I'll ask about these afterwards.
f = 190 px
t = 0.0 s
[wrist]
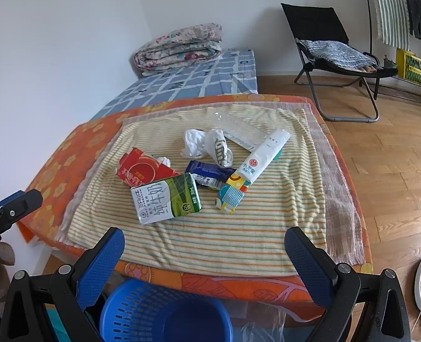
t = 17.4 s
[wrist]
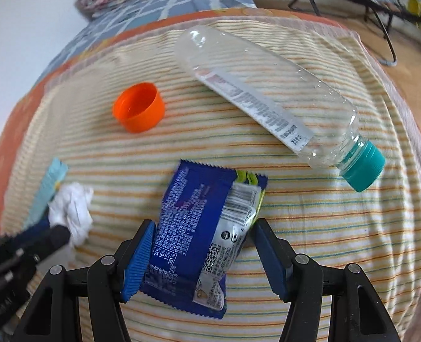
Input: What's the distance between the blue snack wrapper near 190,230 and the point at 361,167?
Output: 108 mm.
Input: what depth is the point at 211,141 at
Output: 145 mm.
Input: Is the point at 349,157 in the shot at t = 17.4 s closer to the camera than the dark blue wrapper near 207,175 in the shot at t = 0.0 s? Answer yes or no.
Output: Yes.
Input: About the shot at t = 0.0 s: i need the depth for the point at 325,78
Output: 1456 mm.
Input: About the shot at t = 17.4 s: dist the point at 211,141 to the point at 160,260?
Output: 92 mm.
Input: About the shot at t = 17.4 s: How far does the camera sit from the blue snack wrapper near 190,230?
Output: 105 mm.
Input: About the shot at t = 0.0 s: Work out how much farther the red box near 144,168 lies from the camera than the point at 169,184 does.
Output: 68 mm.
